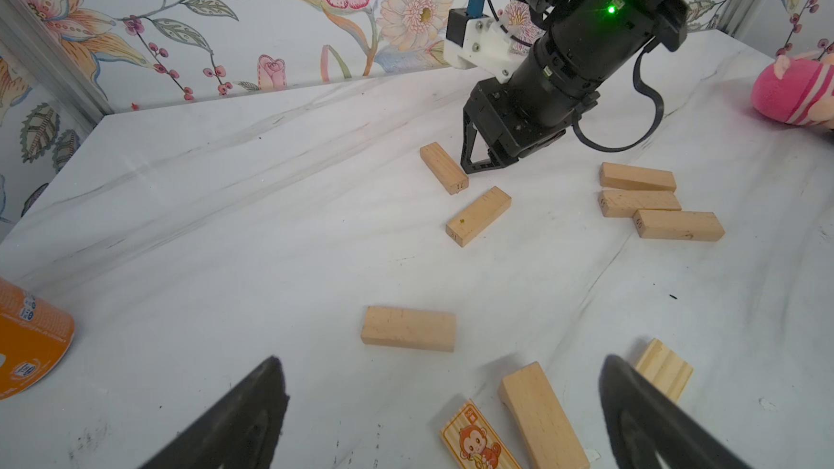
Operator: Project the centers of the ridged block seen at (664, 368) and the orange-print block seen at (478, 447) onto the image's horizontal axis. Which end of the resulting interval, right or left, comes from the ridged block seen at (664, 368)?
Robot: right
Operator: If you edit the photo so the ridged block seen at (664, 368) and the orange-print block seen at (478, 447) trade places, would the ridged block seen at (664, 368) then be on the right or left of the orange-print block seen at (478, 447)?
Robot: left
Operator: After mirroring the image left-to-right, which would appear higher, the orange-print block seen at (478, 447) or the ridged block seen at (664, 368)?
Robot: the ridged block
